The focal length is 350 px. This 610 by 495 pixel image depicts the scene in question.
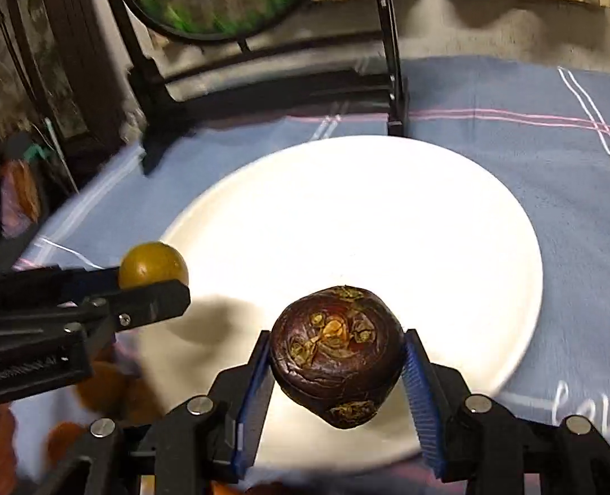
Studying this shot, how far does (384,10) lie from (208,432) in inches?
14.16

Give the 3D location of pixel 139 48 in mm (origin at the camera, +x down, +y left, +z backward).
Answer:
(-279, 242, -393)

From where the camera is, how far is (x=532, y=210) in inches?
8.28

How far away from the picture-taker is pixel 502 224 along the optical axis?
0.188 m

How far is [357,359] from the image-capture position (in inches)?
3.96

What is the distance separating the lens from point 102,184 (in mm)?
448

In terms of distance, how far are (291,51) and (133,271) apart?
0.308m

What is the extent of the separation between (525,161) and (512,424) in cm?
25.6

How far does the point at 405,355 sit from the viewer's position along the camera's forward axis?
107 millimetres

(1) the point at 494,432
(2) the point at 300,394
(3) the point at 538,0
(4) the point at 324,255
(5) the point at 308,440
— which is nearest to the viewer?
(1) the point at 494,432

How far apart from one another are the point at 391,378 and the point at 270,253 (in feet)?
0.540

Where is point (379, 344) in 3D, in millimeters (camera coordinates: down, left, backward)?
(30, -23, -104)

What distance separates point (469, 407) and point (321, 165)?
24.3 cm

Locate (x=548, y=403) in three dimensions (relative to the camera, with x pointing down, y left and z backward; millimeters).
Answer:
(79, -119, -128)

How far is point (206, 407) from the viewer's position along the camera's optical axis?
77mm

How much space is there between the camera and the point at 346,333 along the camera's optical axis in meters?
0.106

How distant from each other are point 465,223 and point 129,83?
1.509 feet

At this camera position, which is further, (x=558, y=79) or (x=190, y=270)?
(x=558, y=79)

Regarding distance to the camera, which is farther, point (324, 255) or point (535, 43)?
point (535, 43)

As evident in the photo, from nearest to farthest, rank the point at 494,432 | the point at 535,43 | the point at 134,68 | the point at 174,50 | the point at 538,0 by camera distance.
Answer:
the point at 494,432, the point at 134,68, the point at 538,0, the point at 535,43, the point at 174,50

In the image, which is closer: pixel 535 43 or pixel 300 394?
pixel 300 394

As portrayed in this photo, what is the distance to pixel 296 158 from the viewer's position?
0.294m

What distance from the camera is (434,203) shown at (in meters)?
0.233
